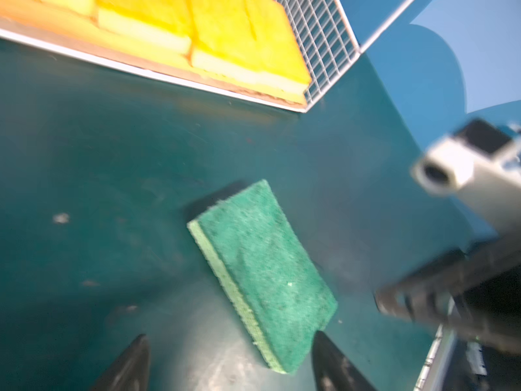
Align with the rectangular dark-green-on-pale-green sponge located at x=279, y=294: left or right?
right
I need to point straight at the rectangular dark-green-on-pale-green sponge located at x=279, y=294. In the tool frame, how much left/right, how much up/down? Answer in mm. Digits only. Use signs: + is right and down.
(33, 31)
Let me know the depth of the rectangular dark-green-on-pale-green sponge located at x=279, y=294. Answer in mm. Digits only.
151
